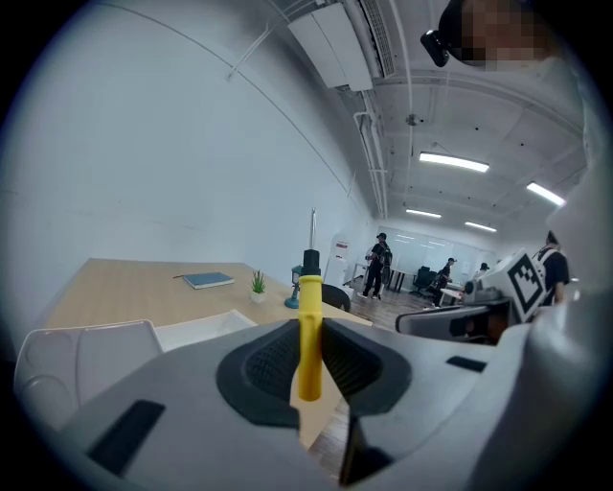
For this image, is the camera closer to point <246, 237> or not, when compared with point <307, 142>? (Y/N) Y
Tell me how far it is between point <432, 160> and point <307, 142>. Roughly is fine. 2.1 metres
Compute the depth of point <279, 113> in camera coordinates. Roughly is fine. 1.1 metres
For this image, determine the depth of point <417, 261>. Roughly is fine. 4.2 metres
